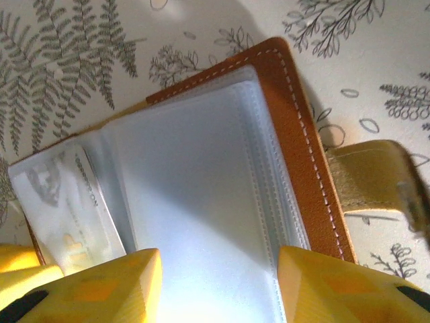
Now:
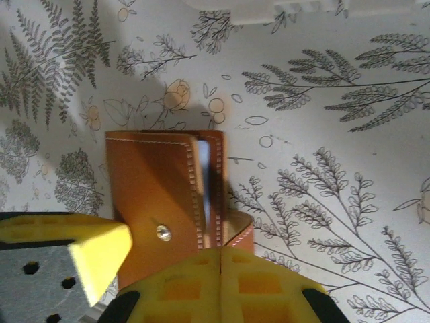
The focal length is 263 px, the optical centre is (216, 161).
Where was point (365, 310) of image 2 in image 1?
out of view
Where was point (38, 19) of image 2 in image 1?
[17, 10]
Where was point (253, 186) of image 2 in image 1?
[399, 259]
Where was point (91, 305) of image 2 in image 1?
out of view
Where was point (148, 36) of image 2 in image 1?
[205, 30]
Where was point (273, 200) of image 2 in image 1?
out of view
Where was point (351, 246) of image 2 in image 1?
out of view
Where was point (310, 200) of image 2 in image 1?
out of view
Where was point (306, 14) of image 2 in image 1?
out of view
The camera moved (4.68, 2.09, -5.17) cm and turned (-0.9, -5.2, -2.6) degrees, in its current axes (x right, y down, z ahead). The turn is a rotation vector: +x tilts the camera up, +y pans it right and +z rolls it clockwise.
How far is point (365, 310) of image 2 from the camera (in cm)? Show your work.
Same point in image 1: out of view, so can't triangulate
Estimated depth ~ 11.2 cm
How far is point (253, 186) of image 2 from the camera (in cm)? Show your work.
Same point in image 1: (399, 259)
Lens distortion: small
With the camera's turn undone = (399, 259) rotated by (0.9, 5.2, 2.6) degrees = (431, 270)
Shift in x = 431 - 253 = 178 px
Pixels from centre = 431 - 216 = 215 px
Depth = (focal length * move right - pixels from centre * move ahead) / shift = (263 * 4.68 - 215 * (-5.17)) / 178 = (1230.84 - (-1111.55)) / 178 = 2342.39 / 178 = 13.2 cm
